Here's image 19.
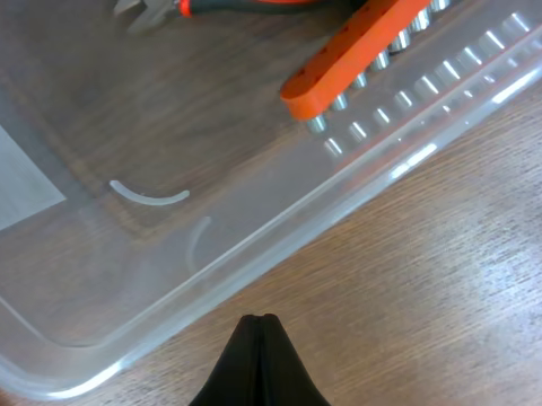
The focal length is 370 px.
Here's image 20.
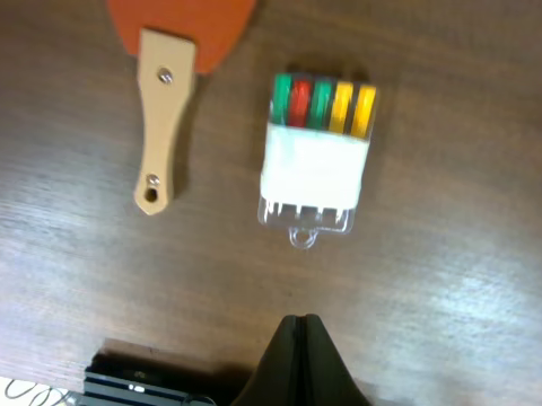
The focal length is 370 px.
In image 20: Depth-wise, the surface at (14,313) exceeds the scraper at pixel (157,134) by 0.098 m.
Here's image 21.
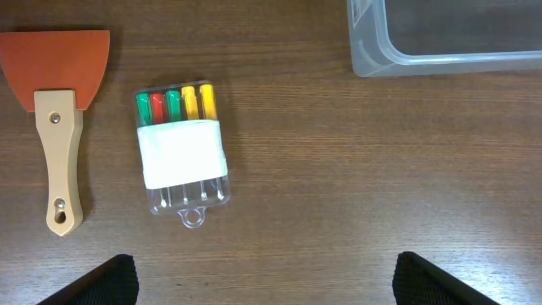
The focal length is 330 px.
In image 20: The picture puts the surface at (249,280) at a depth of 0.323 m.
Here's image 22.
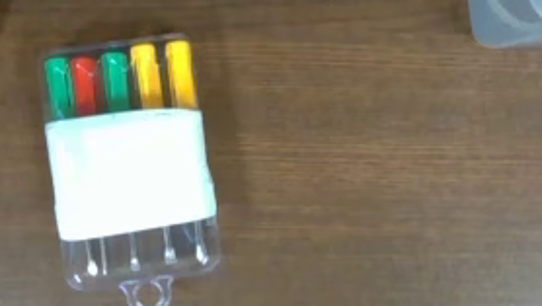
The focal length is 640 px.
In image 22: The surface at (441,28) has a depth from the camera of 0.311 m.
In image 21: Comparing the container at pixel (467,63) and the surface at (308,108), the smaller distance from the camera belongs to the container at pixel (467,63).
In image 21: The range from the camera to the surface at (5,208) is 0.295 m.
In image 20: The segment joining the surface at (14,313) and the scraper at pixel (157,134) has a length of 0.239 m.
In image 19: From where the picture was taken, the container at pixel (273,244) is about 0.193 m away.
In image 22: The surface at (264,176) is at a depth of 0.309 m.
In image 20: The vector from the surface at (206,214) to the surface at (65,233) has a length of 0.121 m.
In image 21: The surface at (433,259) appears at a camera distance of 0.317 m.
